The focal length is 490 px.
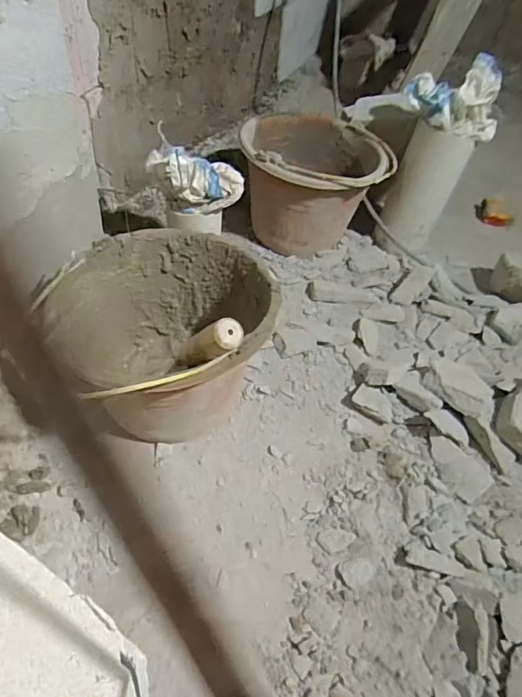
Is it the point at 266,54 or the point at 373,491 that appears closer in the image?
the point at 373,491

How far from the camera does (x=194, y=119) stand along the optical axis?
1.154 metres

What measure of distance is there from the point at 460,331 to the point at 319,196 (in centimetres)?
35.1

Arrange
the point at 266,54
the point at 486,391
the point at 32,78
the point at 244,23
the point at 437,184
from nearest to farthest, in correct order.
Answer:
the point at 32,78 → the point at 486,391 → the point at 437,184 → the point at 244,23 → the point at 266,54

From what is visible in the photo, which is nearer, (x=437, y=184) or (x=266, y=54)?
(x=437, y=184)

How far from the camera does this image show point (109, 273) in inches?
26.53

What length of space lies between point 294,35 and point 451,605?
1.630m

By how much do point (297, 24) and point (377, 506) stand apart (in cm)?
151.4

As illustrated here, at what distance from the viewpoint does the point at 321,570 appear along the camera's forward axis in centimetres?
58.2

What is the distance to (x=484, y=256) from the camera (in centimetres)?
115.5

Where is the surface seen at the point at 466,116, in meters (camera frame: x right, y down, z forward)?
(0.363, -0.409, 0.867)

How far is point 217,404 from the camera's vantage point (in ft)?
2.114

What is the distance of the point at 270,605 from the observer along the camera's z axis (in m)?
0.554

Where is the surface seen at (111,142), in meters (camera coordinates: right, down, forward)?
(-0.269, -0.370, 0.882)

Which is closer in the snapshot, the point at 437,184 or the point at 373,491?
the point at 373,491

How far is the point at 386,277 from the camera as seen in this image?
99.2 centimetres

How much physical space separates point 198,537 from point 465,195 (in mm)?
1076

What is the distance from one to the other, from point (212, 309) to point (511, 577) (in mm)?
519

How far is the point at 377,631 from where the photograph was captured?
53.9cm

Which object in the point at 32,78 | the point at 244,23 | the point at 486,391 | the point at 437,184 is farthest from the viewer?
the point at 244,23

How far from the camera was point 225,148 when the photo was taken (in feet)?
3.986

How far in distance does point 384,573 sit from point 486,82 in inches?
32.31

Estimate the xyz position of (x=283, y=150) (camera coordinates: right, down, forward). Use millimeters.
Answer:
(50, -430, 1066)
